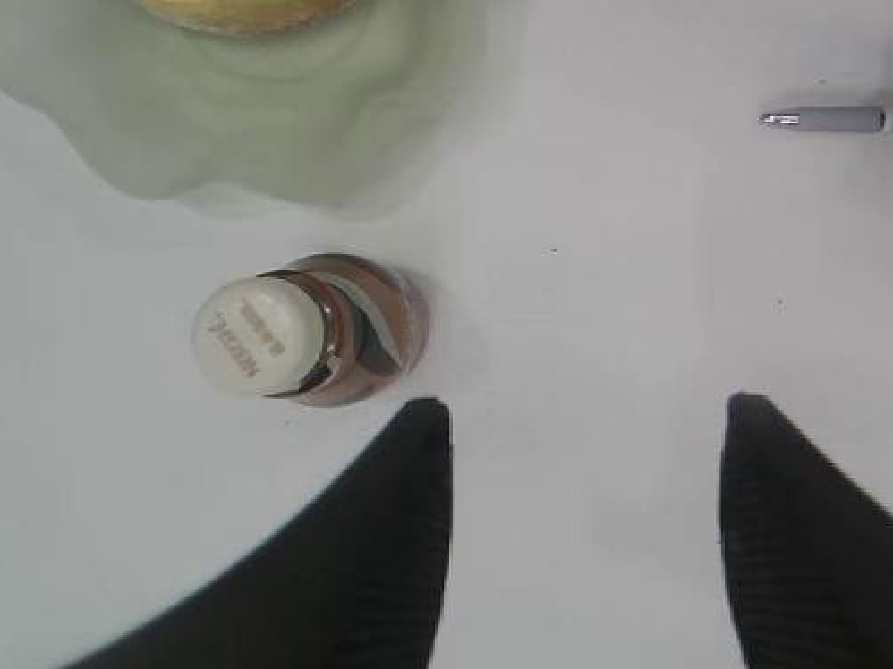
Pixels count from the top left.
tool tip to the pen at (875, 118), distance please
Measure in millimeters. It measures 330 mm.
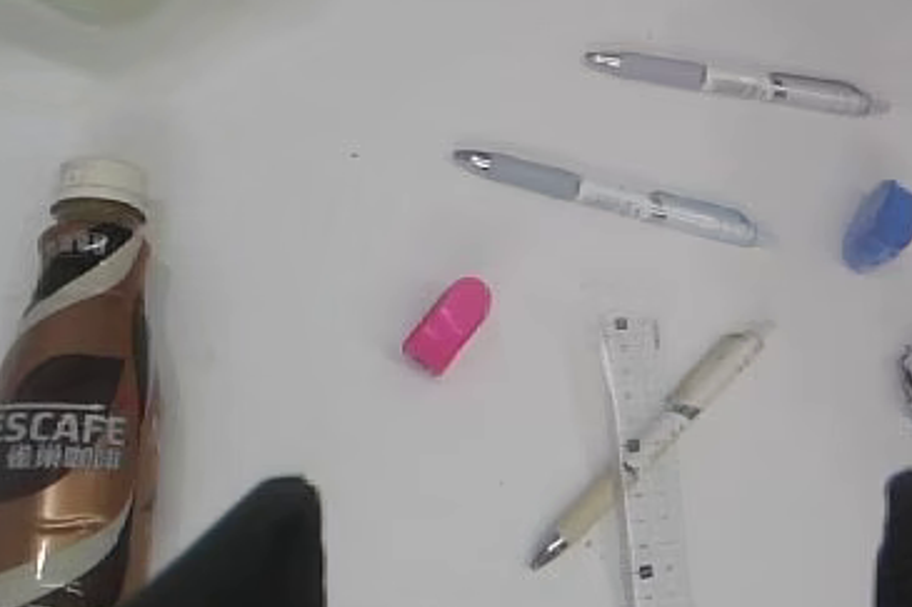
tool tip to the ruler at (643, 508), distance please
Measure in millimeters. It measures 385 mm.
